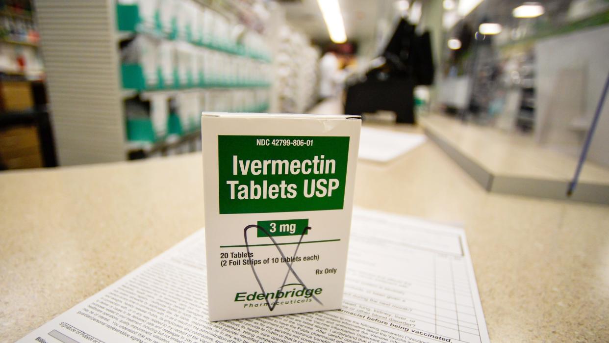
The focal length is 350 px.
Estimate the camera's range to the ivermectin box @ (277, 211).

About 18.2 cm from the camera.

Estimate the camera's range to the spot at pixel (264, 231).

About 18.2 cm from the camera.

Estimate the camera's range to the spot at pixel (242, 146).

About 17.3 cm from the camera.

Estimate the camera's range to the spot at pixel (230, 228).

About 18.0 cm from the camera.

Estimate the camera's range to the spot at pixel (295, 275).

About 19.1 cm from the camera.

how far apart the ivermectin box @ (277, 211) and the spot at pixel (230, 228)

Around 2.6 cm.

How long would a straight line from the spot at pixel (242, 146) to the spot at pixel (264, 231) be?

They're about 4.6 cm apart.

